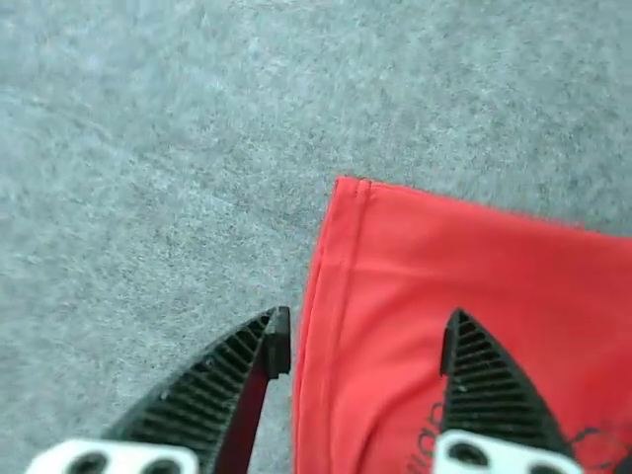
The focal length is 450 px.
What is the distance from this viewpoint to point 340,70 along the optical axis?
0.795 feet

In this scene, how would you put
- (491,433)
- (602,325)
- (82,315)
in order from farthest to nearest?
(82,315), (602,325), (491,433)

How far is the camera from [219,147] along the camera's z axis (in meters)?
0.240

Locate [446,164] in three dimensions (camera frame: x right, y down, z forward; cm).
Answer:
(7.5, -3.6, 23.9)

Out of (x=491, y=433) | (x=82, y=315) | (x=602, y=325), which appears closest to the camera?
(x=491, y=433)

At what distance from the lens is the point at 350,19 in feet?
0.800

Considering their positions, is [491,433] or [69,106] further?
[69,106]

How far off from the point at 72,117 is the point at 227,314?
0.135 metres

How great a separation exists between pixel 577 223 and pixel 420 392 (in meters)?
0.122

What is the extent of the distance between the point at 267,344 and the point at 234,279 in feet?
0.410

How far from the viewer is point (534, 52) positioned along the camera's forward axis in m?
0.241

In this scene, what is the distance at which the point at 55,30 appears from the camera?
246 mm

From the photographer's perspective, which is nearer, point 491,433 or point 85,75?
point 491,433

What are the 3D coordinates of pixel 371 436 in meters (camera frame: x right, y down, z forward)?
(0.031, 0.094, 0.208)

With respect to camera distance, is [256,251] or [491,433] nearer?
[491,433]

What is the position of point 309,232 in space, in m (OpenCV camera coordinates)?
(0.002, 0.000, 0.237)

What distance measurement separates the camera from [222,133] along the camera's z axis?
0.790 ft

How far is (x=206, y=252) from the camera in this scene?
9.32 inches

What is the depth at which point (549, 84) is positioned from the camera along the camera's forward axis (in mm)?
240

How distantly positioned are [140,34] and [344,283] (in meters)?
0.174

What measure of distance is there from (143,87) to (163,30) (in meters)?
0.033

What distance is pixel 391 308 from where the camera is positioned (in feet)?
0.704

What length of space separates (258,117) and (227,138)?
2.0cm
